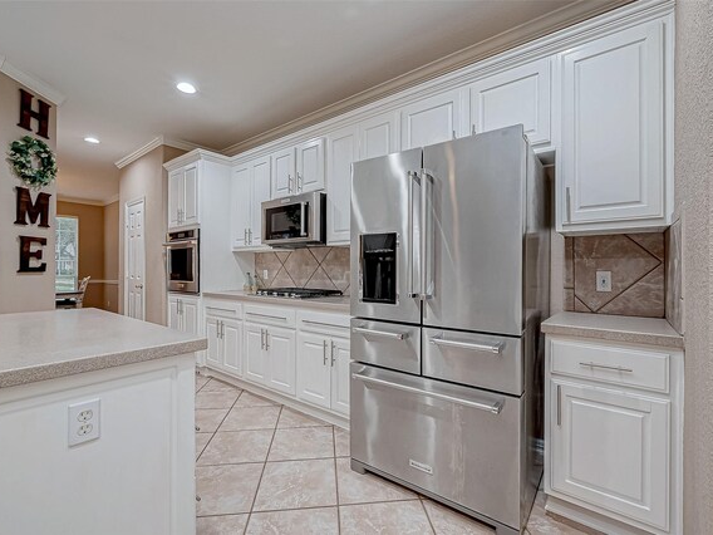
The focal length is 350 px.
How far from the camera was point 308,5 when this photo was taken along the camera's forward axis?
216 cm

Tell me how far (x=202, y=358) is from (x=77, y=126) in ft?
10.2

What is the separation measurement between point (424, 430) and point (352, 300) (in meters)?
0.79

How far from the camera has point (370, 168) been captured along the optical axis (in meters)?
2.00

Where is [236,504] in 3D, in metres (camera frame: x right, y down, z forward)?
(-0.62, 1.21, 1.79)

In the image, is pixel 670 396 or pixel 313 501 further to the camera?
pixel 313 501

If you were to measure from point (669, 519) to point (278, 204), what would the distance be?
3170 mm

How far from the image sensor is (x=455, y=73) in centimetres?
229

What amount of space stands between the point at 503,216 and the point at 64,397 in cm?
170

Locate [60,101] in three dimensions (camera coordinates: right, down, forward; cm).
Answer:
(-289, -162, 335)

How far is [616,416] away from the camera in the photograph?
1.54 m

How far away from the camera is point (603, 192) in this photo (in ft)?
5.97

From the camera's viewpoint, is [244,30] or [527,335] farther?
[244,30]

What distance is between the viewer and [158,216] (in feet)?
14.8

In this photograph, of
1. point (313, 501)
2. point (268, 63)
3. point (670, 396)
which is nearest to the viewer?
point (670, 396)

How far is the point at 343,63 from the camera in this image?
277 centimetres

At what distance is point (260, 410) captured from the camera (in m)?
3.00

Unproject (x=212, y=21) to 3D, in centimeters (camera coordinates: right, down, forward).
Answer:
(-95, -162, 230)

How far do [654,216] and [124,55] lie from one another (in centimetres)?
362

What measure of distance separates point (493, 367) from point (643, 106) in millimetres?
1408

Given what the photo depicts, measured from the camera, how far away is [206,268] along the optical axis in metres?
3.87

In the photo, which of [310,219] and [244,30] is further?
[310,219]

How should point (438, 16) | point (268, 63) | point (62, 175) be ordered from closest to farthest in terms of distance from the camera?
point (438, 16) < point (268, 63) < point (62, 175)
